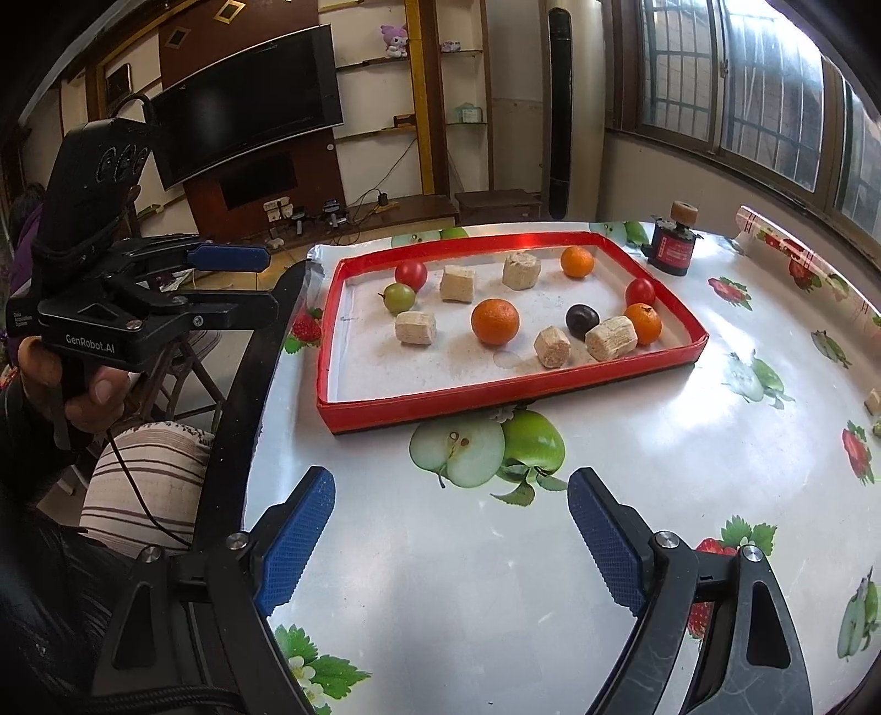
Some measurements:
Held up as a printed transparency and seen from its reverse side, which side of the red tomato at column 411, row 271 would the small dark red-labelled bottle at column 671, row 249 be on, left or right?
left

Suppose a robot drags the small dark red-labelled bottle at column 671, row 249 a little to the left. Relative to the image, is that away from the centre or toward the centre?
toward the centre

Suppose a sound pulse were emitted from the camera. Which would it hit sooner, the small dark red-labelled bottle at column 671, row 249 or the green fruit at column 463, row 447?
the green fruit

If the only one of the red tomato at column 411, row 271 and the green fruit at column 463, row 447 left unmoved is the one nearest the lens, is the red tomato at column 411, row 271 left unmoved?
no

